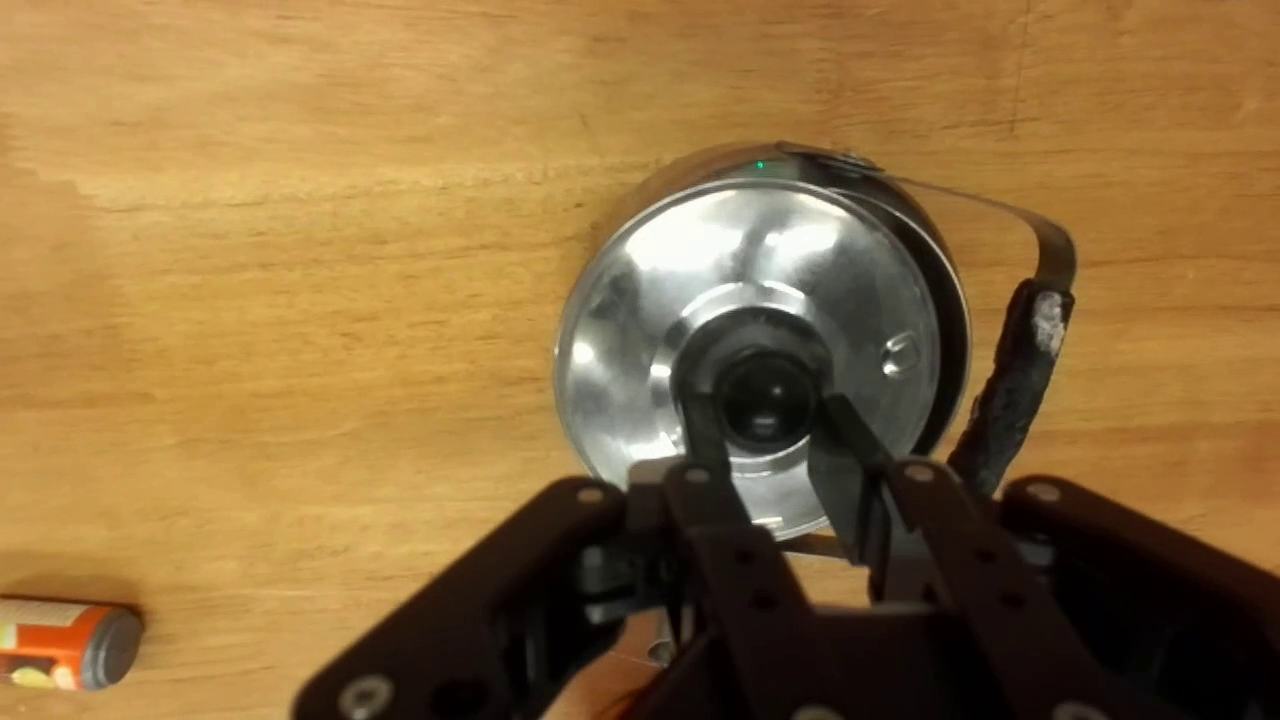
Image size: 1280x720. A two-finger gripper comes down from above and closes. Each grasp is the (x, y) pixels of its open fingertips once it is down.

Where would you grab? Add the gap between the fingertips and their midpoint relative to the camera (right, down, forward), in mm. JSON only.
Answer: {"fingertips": [[901, 442], [1059, 207]], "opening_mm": 87, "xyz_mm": [106, -10, 234]}

